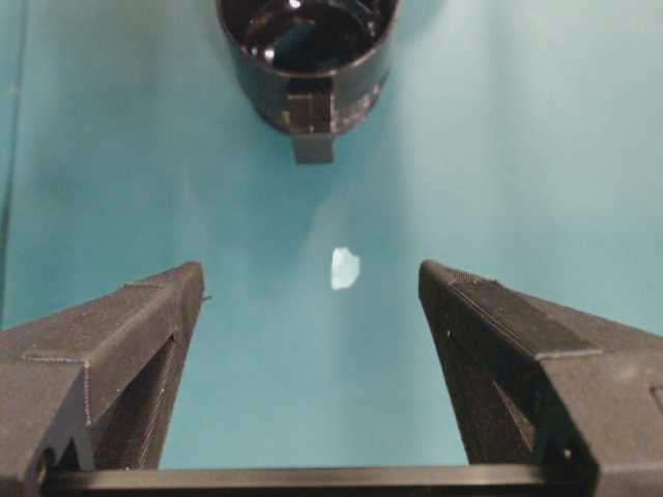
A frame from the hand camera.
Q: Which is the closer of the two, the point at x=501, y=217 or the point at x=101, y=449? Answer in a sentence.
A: I'd say the point at x=101, y=449.
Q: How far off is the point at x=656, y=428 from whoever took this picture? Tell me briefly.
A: Looks like 8.8 cm.
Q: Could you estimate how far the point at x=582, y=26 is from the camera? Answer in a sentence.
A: It's roughly 32.2 cm from the lens.
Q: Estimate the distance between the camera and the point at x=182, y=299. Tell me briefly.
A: About 14.6 cm from the camera.
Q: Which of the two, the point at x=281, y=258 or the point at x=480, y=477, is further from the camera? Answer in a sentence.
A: The point at x=281, y=258 lies farther out.
